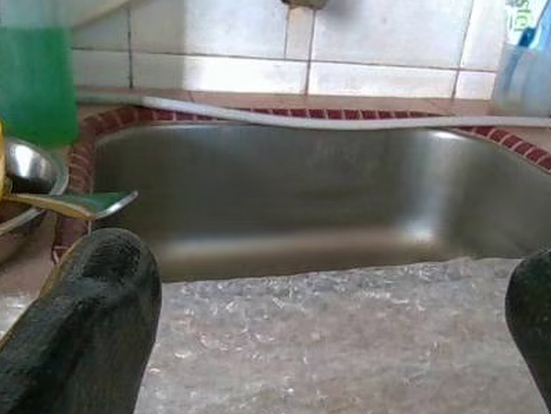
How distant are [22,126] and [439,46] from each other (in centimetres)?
46.6

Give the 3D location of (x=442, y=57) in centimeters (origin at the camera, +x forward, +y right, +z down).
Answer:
(66.2, 19.7, -17.6)

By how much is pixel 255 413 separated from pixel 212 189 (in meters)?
0.40

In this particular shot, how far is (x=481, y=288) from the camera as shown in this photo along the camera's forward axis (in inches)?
9.31

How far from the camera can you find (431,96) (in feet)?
2.22

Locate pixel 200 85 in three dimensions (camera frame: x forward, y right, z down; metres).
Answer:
(0.603, -0.079, -0.128)

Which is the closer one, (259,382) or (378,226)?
(259,382)

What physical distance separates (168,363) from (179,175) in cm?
37.0

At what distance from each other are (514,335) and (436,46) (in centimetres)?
61.0

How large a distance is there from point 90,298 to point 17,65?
35.5 centimetres

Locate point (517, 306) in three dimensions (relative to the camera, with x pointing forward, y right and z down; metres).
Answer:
(0.099, 0.044, 0.018)

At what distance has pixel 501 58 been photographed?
60.4 cm

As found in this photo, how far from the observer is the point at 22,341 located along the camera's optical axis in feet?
0.22

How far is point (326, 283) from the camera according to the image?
0.23 metres

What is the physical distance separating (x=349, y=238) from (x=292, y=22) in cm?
23.8

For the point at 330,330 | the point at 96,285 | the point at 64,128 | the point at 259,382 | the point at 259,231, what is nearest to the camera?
the point at 96,285

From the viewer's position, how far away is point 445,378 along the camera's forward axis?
187 millimetres

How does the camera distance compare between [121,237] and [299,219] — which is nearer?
[121,237]

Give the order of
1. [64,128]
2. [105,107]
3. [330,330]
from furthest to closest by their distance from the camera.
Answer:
[105,107], [64,128], [330,330]

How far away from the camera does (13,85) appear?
1.271 feet

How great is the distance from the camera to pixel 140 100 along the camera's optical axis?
520mm

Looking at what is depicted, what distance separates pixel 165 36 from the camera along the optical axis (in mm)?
575
